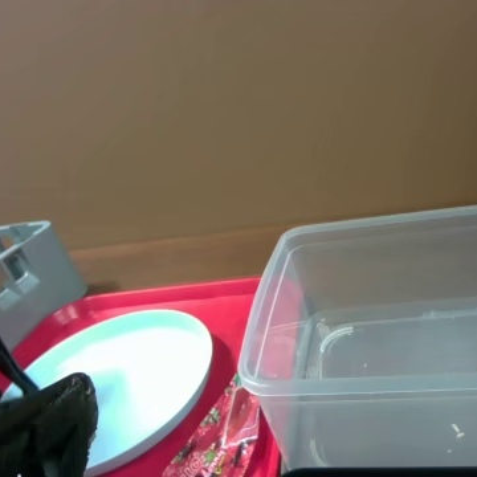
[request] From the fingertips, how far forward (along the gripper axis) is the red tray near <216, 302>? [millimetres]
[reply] 325 mm
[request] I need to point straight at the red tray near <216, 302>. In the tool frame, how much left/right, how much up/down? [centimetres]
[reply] left 9.5 cm, down 18.9 cm
